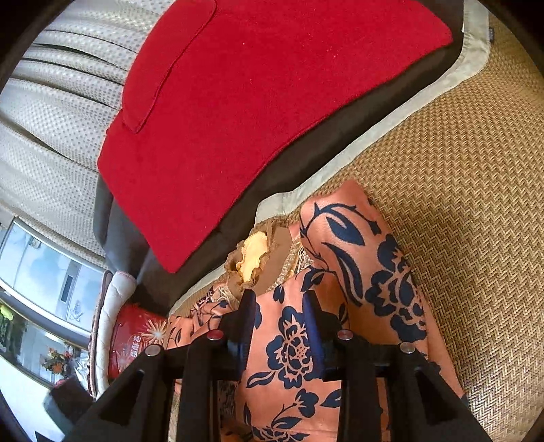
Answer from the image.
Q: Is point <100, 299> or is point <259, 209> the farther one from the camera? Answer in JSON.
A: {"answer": "point <100, 299>"}
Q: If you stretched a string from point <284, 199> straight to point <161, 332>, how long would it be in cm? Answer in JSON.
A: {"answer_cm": 70.3}
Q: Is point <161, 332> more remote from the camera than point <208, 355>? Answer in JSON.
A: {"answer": true}
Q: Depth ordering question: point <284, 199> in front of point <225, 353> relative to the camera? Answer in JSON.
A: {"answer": false}
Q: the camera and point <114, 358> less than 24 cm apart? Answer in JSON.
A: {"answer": false}
